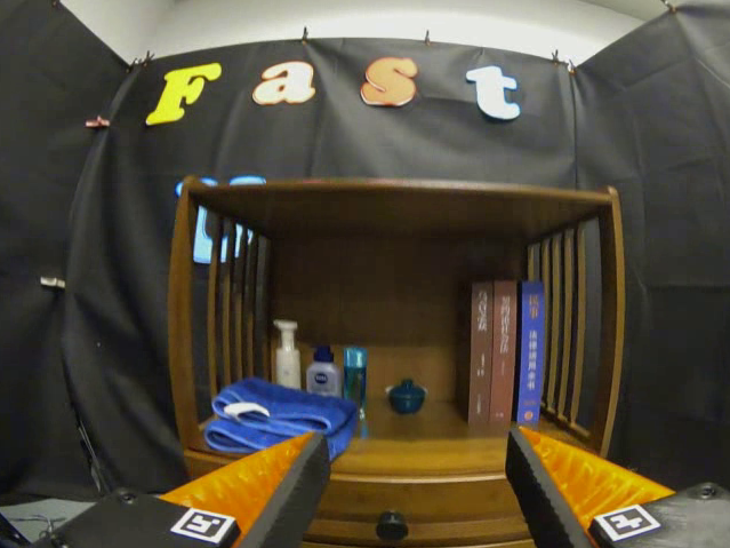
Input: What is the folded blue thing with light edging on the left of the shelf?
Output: A blue towel
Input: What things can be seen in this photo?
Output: A wooden shelf unit with a drawer, books, bottles, a small lidded pot and a blue cloth, with colourful letters on a black curtain behind and gripper fingers in front.
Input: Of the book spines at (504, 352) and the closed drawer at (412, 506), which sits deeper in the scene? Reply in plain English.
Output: The book spines is deeper.
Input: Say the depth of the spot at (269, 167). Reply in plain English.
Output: 113.6 centimetres, roughly.
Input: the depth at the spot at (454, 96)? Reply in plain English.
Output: 116.2 centimetres or so.
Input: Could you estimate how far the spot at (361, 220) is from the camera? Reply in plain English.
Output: 57.2 centimetres, roughly.
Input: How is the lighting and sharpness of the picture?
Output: The room is lit well enough to see the main things, but the image is a little soft and the inside of the shelf is dim.
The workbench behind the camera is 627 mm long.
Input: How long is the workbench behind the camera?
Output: The workbench behind the camera is 627 mm long.
